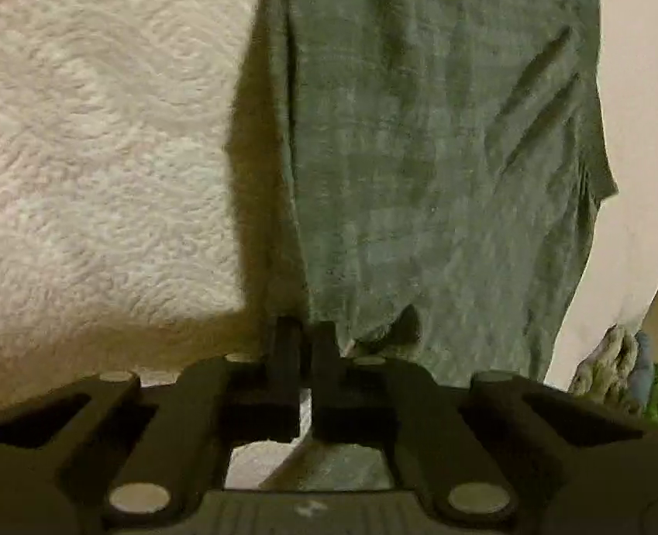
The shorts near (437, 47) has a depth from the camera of 16.4 cm.
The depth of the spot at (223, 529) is 6.0 cm.
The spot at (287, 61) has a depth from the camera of 12.6 cm.
